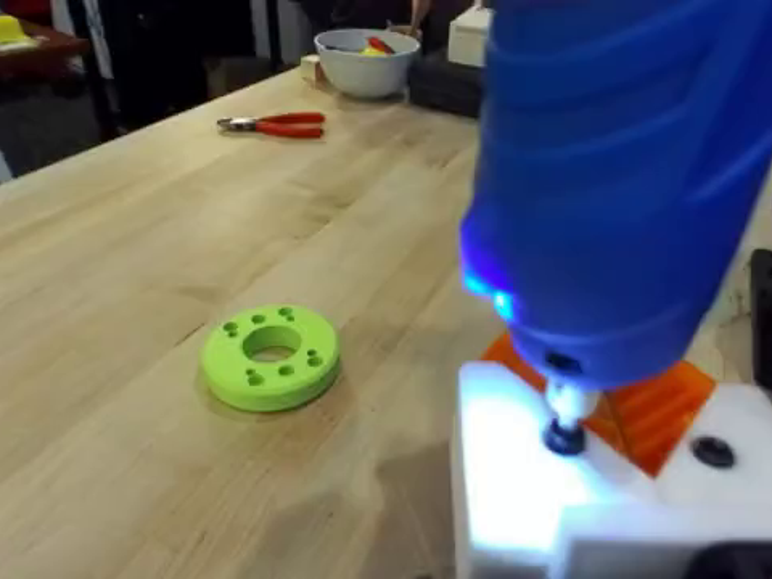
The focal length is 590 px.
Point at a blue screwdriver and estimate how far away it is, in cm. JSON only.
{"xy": [628, 177], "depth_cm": 9.7}
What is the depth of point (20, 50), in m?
1.272
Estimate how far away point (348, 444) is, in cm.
35.0
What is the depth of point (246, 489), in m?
0.321
